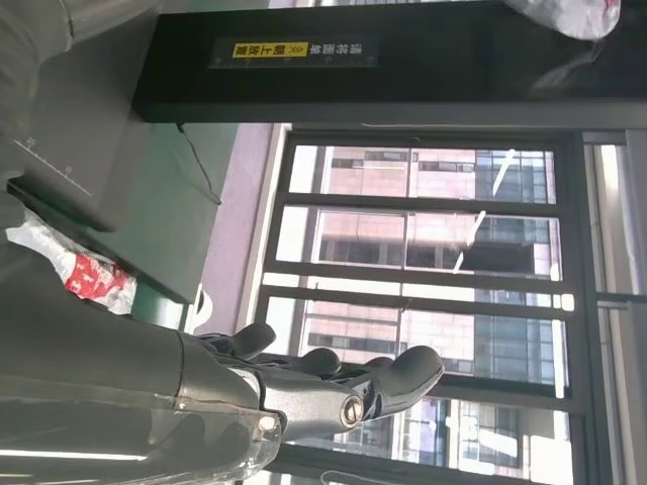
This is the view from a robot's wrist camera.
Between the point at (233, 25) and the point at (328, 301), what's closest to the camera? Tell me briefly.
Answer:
The point at (233, 25) is closest.
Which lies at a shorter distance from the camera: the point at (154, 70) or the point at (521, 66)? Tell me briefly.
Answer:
That would be the point at (521, 66).
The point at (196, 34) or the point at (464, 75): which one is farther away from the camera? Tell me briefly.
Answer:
The point at (196, 34) is further away.
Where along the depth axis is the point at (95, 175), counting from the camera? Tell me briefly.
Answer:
It's roughly 46.0 centimetres from the lens.
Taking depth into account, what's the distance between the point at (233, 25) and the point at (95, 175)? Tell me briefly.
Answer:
About 24.2 centimetres apart.
